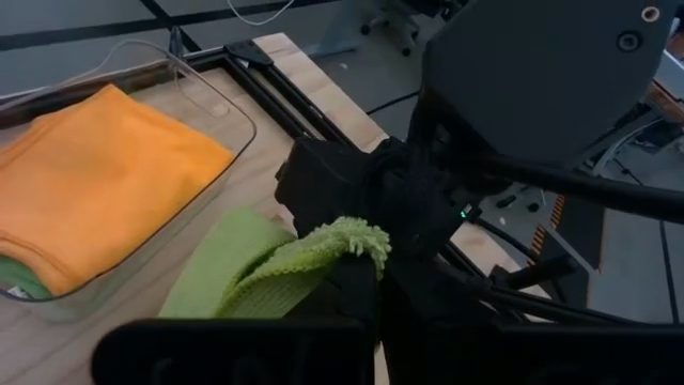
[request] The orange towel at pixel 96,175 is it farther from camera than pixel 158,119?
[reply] no
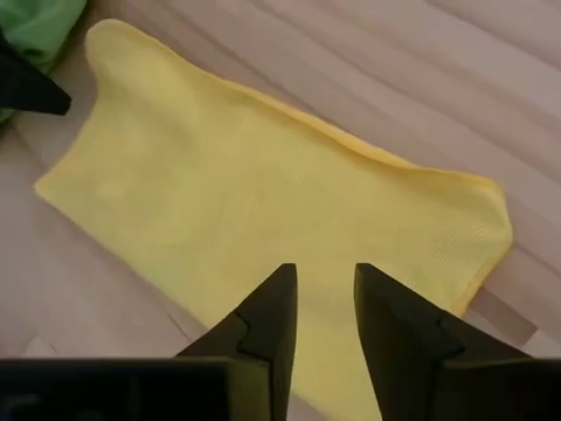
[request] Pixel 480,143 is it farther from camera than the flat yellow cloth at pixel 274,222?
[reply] no
